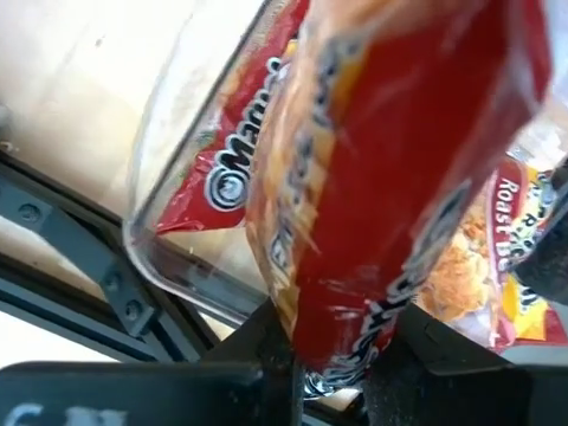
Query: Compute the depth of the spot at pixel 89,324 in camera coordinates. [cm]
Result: 22.6 cm
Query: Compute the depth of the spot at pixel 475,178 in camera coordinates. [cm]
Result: 4.7 cm
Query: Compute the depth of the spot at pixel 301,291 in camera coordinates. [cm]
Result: 6.2 cm
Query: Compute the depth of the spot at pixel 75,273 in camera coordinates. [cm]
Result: 23.0 cm
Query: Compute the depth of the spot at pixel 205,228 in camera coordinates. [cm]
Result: 12.4 cm
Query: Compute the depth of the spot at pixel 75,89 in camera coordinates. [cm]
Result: 19.9 cm
